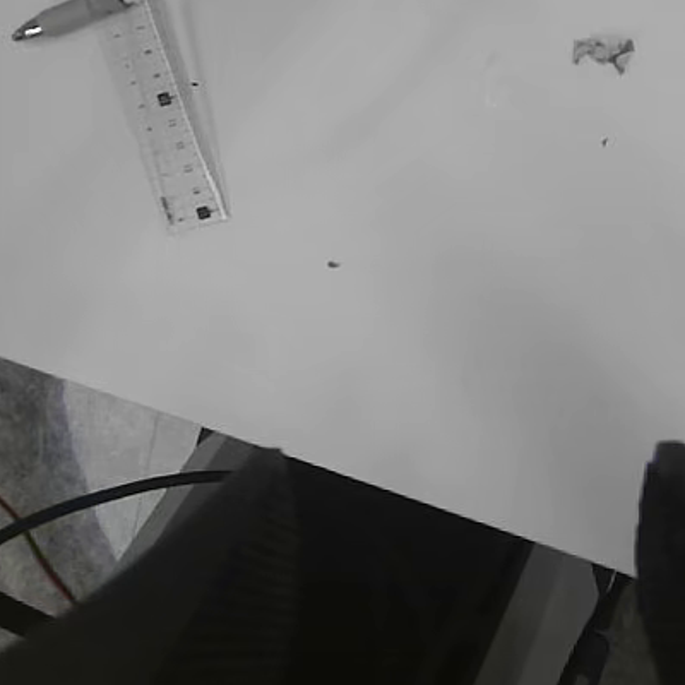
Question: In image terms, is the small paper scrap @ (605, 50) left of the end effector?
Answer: No

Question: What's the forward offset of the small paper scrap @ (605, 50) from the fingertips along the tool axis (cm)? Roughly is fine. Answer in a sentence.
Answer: Projected onto the approach axis, the distance from the fingertips to the small paper scrap @ (605, 50) comes to 24 centimeters.

